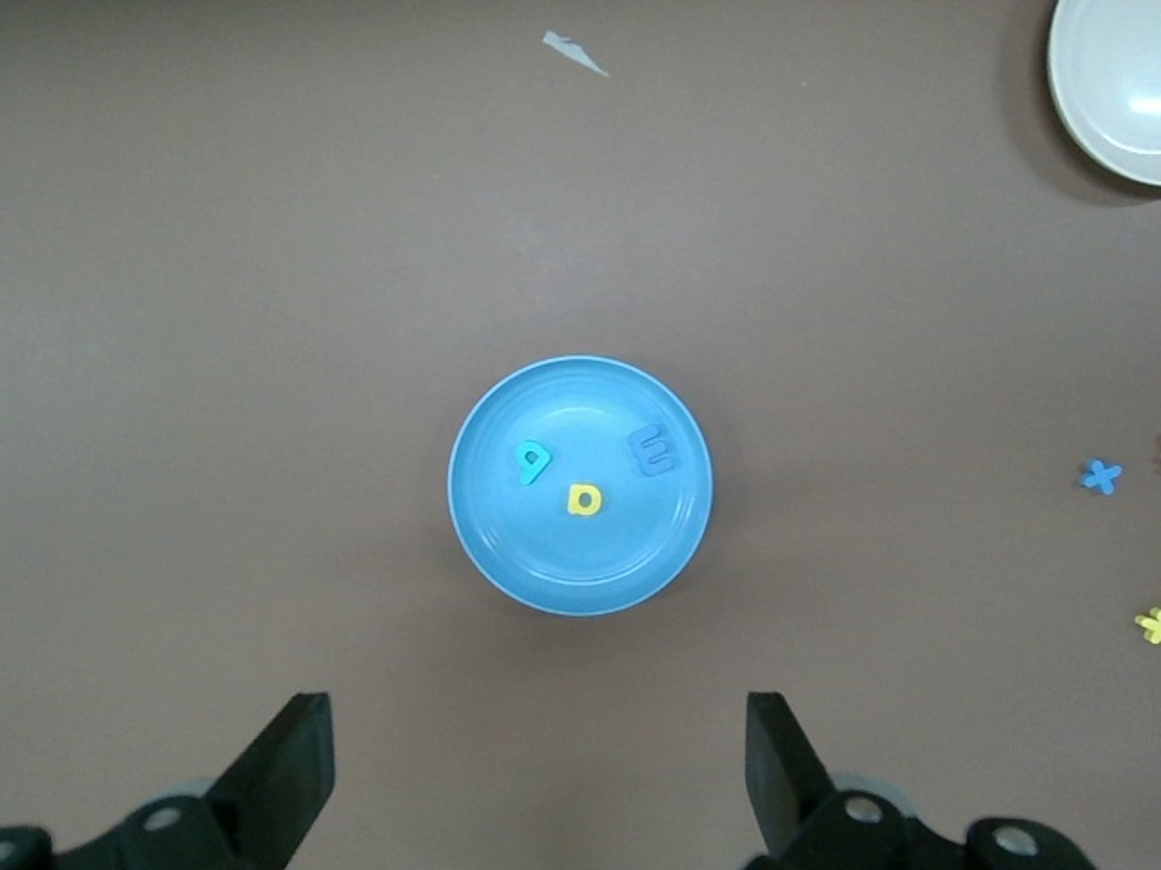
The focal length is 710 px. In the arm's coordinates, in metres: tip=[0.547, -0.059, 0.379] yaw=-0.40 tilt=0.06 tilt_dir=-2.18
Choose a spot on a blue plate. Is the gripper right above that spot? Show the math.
Blue plate: pixel (577, 472)
Where the gripper would land: (578, 453)
Gap right in the picture ≈ 0.000 m
Gap up in the picture ≈ -0.014 m
Picture right, in the arm's axes = (cos(yaw), sin(yaw)) = (cos(-0.40), sin(-0.40)) = (0.921, -0.389)
Picture up, in the arm's axes = (-sin(yaw), cos(yaw)) = (0.389, 0.921)
Move = gap right × picture right + gap up × picture up = 0.000 × (0.921, -0.389) + (-0.014) × (0.389, 0.921) = (-0.005, -0.013) m
Target = tip + move = (0.547, -0.059) + (-0.005, -0.013) = (0.542, -0.072) m
Length of the move = √((-0.005)² + (-0.013)²) = 0.014 m
Lined up (within 0.02 m)? 0.014 < 0.02, so yes
